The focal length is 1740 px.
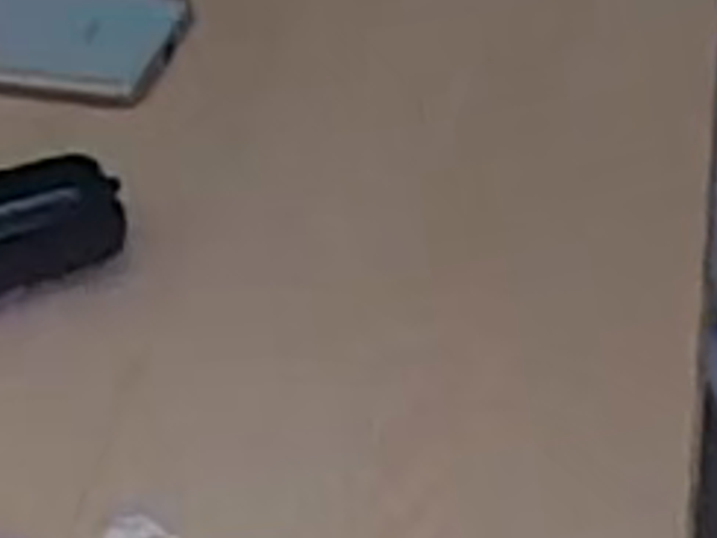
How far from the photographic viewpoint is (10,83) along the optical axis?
75.6 centimetres

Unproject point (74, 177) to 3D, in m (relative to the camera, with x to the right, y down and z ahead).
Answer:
(-0.107, -0.035, 0.669)

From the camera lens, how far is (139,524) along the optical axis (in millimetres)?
553

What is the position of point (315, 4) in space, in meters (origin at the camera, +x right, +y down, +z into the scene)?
(-0.019, -0.120, 0.792)

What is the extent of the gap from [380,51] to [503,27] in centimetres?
6.1

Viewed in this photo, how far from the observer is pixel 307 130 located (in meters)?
0.810

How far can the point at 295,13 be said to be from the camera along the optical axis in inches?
31.09

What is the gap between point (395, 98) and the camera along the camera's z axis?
821 mm

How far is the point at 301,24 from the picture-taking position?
0.789m

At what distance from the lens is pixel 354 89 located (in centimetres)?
81.3

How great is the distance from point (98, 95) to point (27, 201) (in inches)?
3.99

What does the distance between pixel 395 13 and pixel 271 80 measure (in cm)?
6.6

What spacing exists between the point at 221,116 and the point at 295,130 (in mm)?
38

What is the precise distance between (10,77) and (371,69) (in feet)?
0.537

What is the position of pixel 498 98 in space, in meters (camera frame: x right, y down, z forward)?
(0.067, -0.082, 0.833)

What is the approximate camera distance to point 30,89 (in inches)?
29.75

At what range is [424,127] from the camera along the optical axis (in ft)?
2.735

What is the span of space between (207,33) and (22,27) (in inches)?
3.18
